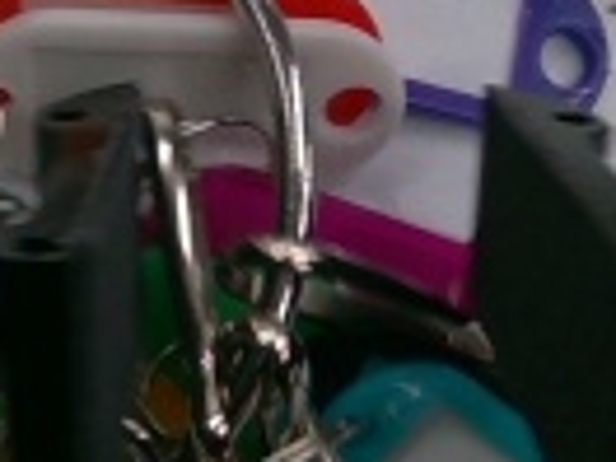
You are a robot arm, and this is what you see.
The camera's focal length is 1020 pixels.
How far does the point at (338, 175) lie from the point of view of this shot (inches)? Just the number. 4.8
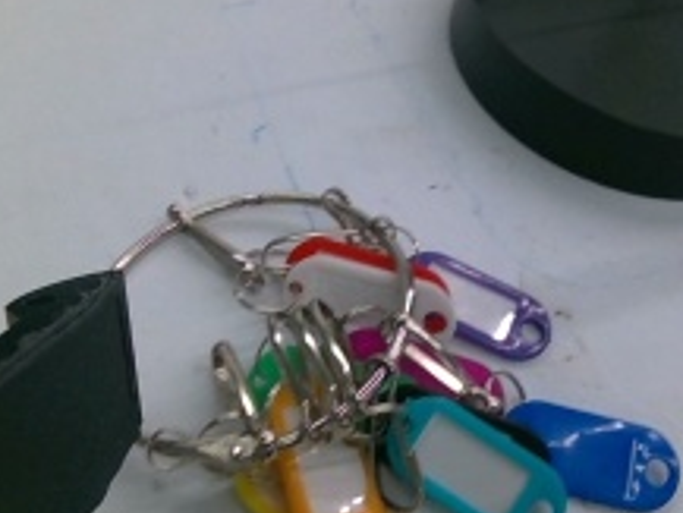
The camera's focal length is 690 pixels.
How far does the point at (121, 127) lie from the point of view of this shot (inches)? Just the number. 9.2
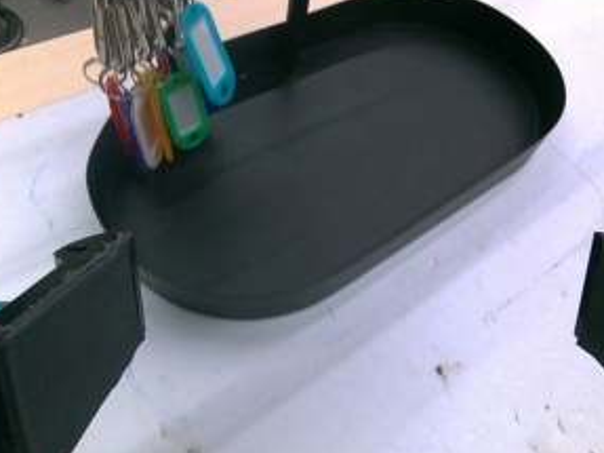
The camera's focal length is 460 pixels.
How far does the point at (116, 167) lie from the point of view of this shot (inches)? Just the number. 9.3
